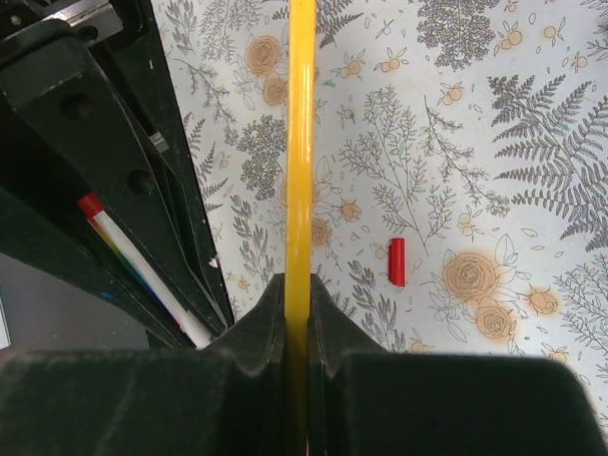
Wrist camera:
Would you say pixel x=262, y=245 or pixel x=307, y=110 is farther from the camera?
Pixel x=262, y=245
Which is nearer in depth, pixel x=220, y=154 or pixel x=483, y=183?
Pixel x=483, y=183
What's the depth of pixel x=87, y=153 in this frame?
114 millimetres
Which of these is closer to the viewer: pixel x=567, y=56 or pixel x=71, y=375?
Pixel x=71, y=375
